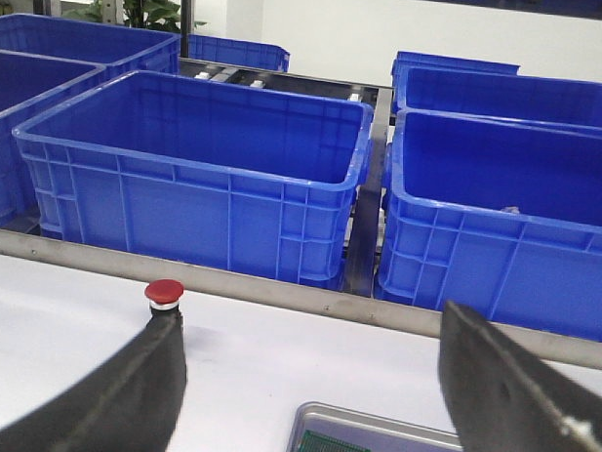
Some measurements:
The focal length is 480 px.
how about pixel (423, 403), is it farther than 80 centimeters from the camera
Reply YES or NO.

NO.

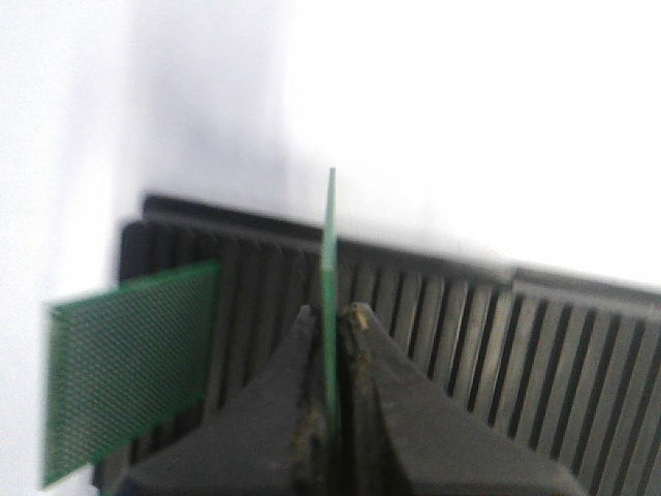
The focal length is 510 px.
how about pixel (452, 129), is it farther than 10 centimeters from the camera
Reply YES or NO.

YES.

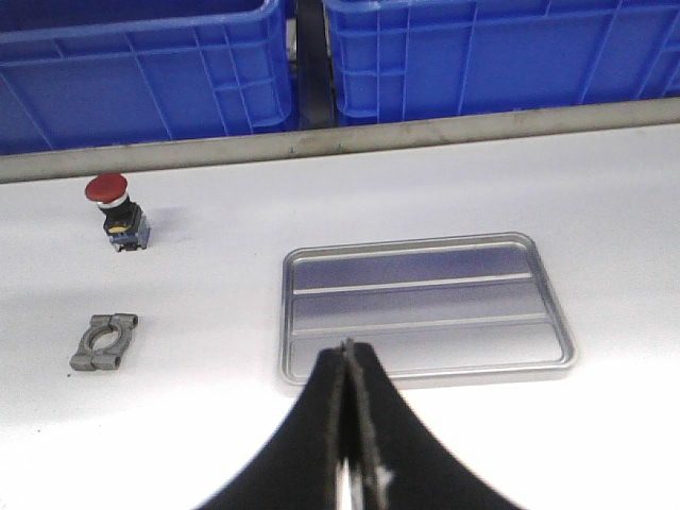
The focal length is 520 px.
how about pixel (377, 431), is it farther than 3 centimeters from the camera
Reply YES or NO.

YES.

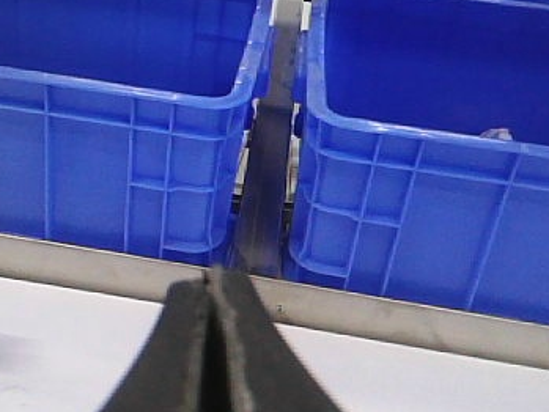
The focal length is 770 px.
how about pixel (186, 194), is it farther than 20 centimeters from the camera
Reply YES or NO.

YES.

